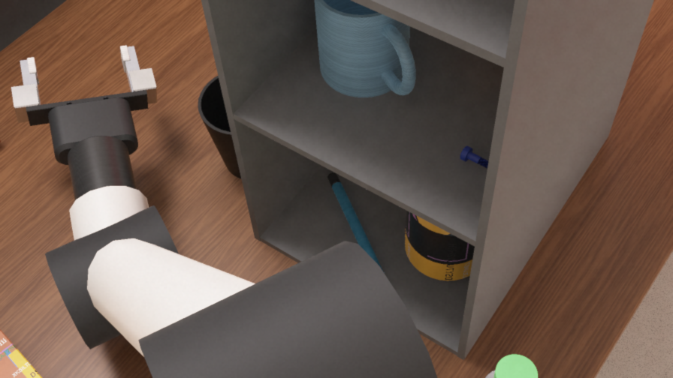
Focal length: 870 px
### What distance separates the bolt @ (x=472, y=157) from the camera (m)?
Measured from the camera, the bolt @ (x=472, y=157) is 0.650 metres away.

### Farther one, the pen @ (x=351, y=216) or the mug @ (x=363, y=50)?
In this photo, of the pen @ (x=351, y=216) and the mug @ (x=363, y=50), the more distant one is the pen.

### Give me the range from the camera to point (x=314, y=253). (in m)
Point (x=314, y=253) has a depth from the camera of 0.832 metres.

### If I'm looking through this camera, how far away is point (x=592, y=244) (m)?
The estimated depth of point (x=592, y=244) from the camera is 0.833 metres.

